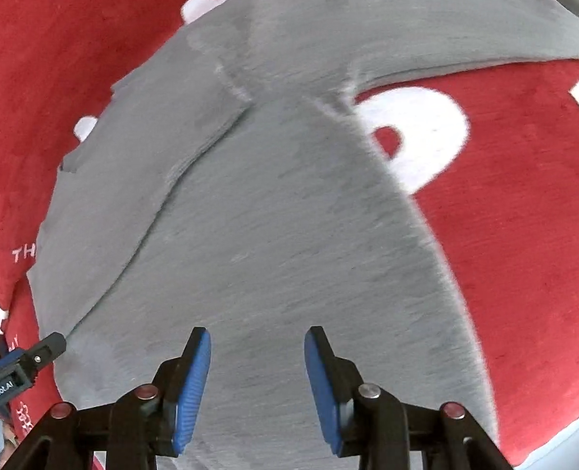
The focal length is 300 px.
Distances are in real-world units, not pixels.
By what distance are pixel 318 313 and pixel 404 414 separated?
83mm

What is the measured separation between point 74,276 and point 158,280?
0.454 ft

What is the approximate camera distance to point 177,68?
0.197 metres

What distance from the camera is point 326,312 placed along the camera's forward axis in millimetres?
142

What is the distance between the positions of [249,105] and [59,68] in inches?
8.00

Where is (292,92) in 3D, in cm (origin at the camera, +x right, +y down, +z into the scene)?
(0.4, -8.3, 15.7)

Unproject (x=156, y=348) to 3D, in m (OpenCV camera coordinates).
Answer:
(-0.093, 0.080, 0.182)

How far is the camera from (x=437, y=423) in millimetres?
64

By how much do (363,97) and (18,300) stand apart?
629mm

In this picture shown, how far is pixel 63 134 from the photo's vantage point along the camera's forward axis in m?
0.246

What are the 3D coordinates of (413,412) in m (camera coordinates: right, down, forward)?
(0.038, 0.050, 0.069)

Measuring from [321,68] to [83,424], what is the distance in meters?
0.194

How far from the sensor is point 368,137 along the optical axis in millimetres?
142

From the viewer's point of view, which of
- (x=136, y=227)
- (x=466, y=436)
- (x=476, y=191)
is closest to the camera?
(x=466, y=436)

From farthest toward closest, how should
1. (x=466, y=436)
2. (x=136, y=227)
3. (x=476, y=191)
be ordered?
(x=136, y=227) → (x=476, y=191) → (x=466, y=436)

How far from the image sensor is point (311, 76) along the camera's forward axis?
0.503 feet

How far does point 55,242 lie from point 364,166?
0.339 m

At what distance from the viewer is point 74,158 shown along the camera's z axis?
269 millimetres

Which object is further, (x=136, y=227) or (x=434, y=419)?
(x=136, y=227)

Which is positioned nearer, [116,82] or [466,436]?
[466,436]

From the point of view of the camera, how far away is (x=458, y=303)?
0.393ft

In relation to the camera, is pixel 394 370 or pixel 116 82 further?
pixel 116 82

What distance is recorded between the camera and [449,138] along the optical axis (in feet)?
0.421
